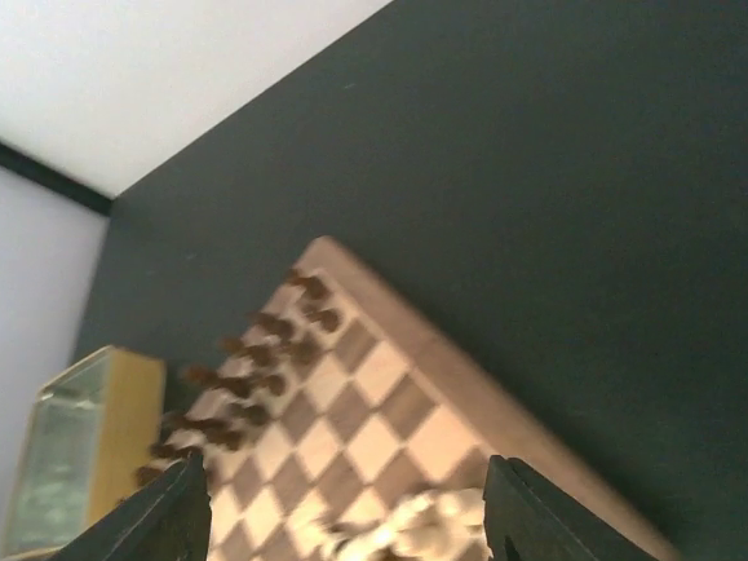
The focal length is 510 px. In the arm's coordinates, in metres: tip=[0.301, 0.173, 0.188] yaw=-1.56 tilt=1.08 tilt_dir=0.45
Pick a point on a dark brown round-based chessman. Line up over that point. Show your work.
Dark brown round-based chessman: pixel (313, 287)
Spot straight below the gripper: (604, 533)
Gap right in the image ≈ -0.146 m
Gap up in the image ≈ 0.163 m
Image right, in the arm's axes = (cos(yaw), sin(yaw)) = (cos(-1.56), sin(-1.56)) = (0.011, -1.000)
Image up, in the arm's axes = (-sin(yaw), cos(yaw)) = (1.000, 0.011)
Move = gap right × image right + gap up × image up = -0.146 × (0.011, -1.000) + 0.163 × (1.000, 0.011) = (0.161, 0.148) m
New position = tip + move = (0.301, 0.173) + (0.161, 0.148) = (0.462, 0.321) m
Length of the move = √(0.161² + 0.148²) = 0.219 m
Lined up before the move (within 0.02 m)? 0.219 ≥ 0.02, so no
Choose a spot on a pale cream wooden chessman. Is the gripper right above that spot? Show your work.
Pale cream wooden chessman: pixel (461, 504)
Spot straight below the gripper: (604, 533)
Gap right in the image ≈ -0.049 m
Gap up in the image ≈ 0.013 m
Image right, in the arm's axes = (cos(yaw), sin(yaw)) = (cos(-1.56), sin(-1.56)) = (0.011, -1.000)
Image up, in the arm's axes = (-sin(yaw), cos(yaw)) = (1.000, 0.011)
Move = gap right × image right + gap up × image up = -0.049 × (0.011, -1.000) + 0.013 × (1.000, 0.011) = (0.012, 0.049) m
New position = tip + move = (0.301, 0.173) + (0.012, 0.049) = (0.313, 0.222) m
Length of the move = √(0.012² + 0.049²) = 0.050 m
Lined up (within 0.02 m)? 0.050 ≥ 0.02, so no
